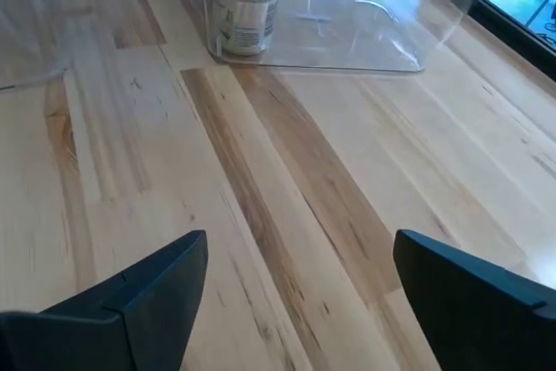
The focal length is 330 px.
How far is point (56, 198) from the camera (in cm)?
19.9
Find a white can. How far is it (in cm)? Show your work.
Position in the image: (243, 17)
Edges: (214, 27), (273, 27)
Apparent size = 273 - 214 = 59 px
True size ≈ 5.2 cm
Distance from the camera = focal length × true size / apparent size = 330 × 5.2 / 59 = 29.1 cm
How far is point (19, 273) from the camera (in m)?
0.172
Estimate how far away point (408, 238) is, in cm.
9.7
